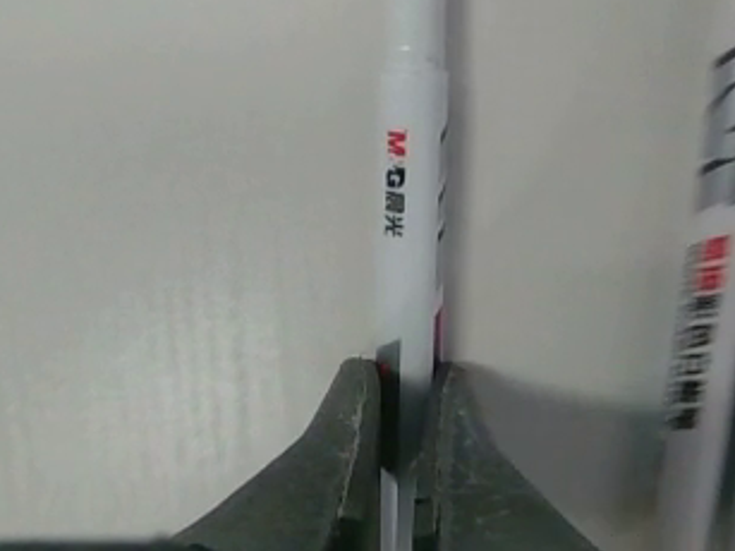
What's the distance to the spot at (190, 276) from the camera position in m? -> Approximately 0.153 meters.
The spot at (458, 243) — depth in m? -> Approximately 0.141 meters.
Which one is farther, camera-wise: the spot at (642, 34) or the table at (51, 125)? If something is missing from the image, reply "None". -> The table at (51, 125).
